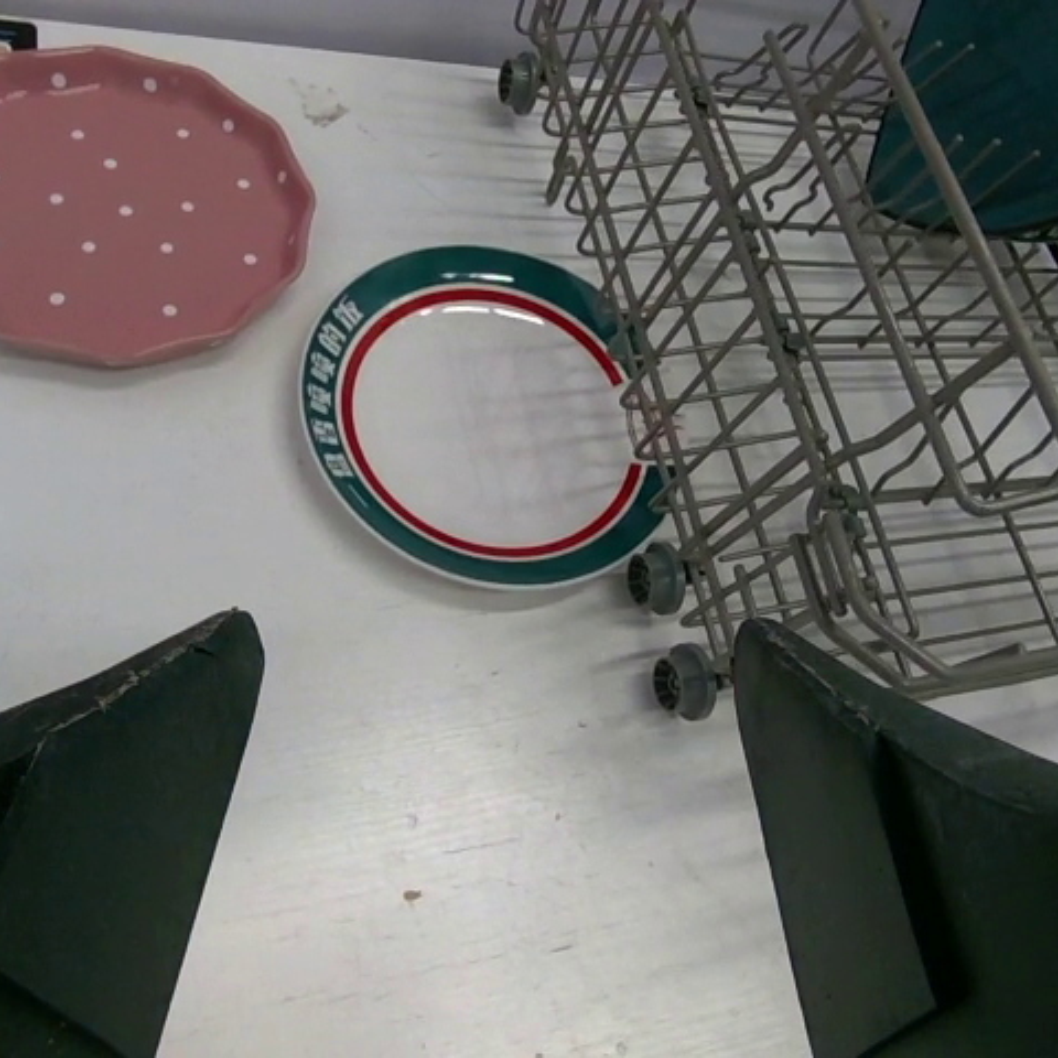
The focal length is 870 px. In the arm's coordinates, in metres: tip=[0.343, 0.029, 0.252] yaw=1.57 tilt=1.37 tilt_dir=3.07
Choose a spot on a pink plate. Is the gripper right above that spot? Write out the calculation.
Pink plate: pixel (111, 210)
Going straight down, the gripper lands at: (347, 833)
Offset right in the image: about -0.147 m
Offset up in the image: about 0.289 m
Image right, in the arm's axes = (cos(yaw), sin(yaw)) = (cos(1.57), sin(1.57)) = (0.001, 1.000)
Image up, in the arm's axes = (-sin(yaw), cos(yaw)) = (-1.000, 0.001)
Move = offset right * image right + offset up * image up = -0.147 * (0.001, 1.000) + 0.289 * (-1.000, 0.001) = (-0.289, -0.147) m
Target = tip + move = (0.343, 0.029) + (-0.289, -0.147) = (0.054, -0.118) m
Distance to move = sqrt((-0.289)^2 + (-0.147)^2) = 0.324 m
Lined up (within 0.02 m)? 0.324 >= 0.02, so no
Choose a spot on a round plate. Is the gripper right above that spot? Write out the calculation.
Round plate: pixel (459, 375)
Going straight down, the gripper lands at: (347, 833)
Offset right in the image: about 0.036 m
Offset up in the image: about 0.229 m
Image right, in the arm's axes = (cos(yaw), sin(yaw)) = (cos(1.57), sin(1.57)) = (0.001, 1.000)
Image up, in the arm's axes = (-sin(yaw), cos(yaw)) = (-1.000, 0.001)
Move = offset right * image right + offset up * image up = 0.036 * (0.001, 1.000) + 0.229 * (-1.000, 0.001) = (-0.229, 0.036) m
Target = tip + move = (0.343, 0.029) + (-0.229, 0.036) = (0.114, 0.065) m
Distance to move = sqrt((-0.229)^2 + 0.036^2) = 0.232 m
Lined up (within 0.02 m)? 0.232 >= 0.02, so no
